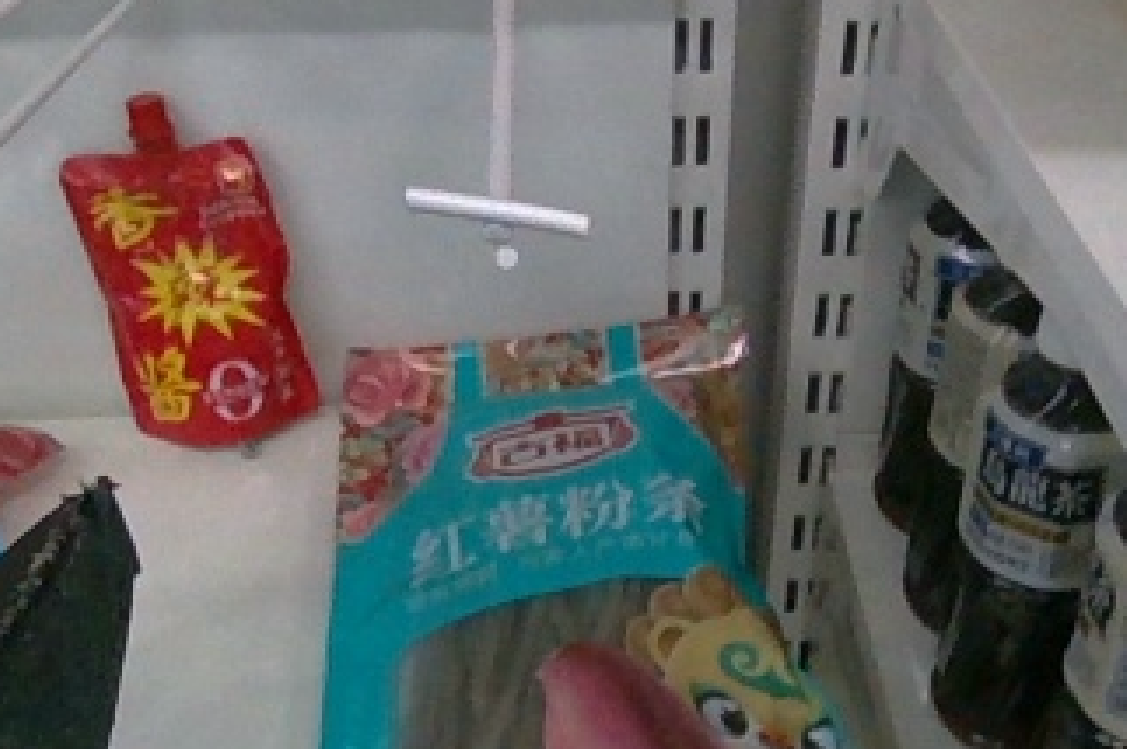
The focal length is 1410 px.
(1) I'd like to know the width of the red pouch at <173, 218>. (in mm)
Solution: 87 mm.
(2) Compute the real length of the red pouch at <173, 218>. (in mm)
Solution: 175 mm.
